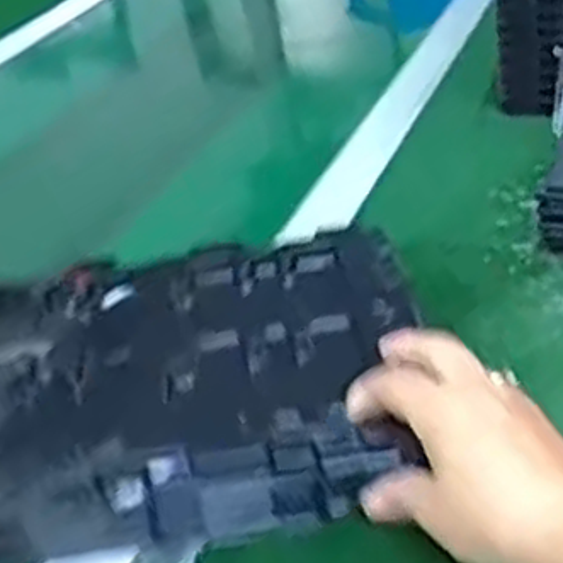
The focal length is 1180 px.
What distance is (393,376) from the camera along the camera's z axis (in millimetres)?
516

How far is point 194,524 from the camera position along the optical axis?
52.2 centimetres

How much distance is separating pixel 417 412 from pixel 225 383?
0.412ft

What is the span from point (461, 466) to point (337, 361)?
135 millimetres

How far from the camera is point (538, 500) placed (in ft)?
1.46

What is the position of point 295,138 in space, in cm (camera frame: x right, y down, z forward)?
(2.5, -25.0, 207.1)

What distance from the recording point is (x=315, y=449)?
1.713ft

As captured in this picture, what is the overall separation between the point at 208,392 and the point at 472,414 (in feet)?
0.49

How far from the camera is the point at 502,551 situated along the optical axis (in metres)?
0.45

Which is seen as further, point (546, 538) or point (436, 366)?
point (436, 366)

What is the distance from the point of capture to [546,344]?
25.43 inches

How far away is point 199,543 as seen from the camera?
52.2cm

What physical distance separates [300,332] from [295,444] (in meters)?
0.10

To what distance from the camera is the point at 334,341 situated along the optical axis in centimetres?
60.6

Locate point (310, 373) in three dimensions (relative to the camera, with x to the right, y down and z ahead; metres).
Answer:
(0.015, 0.046, 0.589)

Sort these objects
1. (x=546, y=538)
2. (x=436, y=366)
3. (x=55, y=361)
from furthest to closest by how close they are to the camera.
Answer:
(x=55, y=361) > (x=436, y=366) > (x=546, y=538)

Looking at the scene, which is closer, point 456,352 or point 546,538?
point 546,538

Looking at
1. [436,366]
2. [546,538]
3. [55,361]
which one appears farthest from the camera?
[55,361]

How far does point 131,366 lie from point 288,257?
0.13 metres

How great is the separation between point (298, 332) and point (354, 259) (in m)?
0.07

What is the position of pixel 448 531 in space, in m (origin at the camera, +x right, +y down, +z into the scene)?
(0.068, 0.102, 0.474)

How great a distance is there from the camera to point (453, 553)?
0.48 m
